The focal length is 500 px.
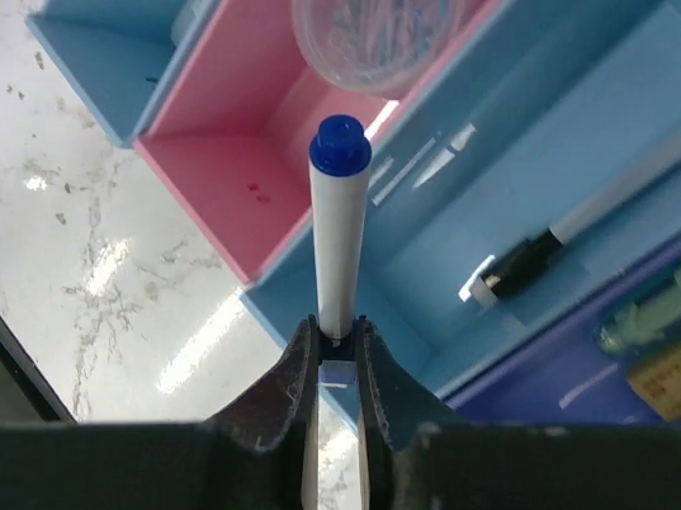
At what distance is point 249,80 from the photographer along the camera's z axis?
212 mm

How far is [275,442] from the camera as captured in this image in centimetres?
6.2

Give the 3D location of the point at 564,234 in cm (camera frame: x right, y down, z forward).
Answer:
(8.6, -0.8, 18.8)

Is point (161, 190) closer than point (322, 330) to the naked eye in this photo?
No

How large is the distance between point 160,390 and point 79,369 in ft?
0.289

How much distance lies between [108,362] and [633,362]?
13.29 inches

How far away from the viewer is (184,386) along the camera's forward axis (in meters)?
0.332

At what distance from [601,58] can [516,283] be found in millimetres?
88

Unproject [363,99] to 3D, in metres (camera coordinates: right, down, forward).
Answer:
(0.010, -0.070, 0.225)

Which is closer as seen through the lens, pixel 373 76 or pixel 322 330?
pixel 322 330

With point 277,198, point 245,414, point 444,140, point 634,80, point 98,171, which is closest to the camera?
point 245,414

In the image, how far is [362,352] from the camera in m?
0.117

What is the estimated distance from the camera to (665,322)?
17.7 cm

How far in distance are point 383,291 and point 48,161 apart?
10.18 inches

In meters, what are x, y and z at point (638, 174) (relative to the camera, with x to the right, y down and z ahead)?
(0.106, -0.029, 0.174)

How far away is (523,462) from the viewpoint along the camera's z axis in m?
0.032

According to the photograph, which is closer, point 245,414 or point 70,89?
point 245,414

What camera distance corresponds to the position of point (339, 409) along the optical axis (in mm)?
177

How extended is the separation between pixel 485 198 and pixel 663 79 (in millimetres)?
74

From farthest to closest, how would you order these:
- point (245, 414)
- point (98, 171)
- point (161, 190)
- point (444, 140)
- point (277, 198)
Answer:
1. point (98, 171)
2. point (161, 190)
3. point (277, 198)
4. point (444, 140)
5. point (245, 414)

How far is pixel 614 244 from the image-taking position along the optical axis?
17.0cm

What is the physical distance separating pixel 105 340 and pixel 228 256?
22.7 centimetres

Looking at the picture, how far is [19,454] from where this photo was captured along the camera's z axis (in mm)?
33
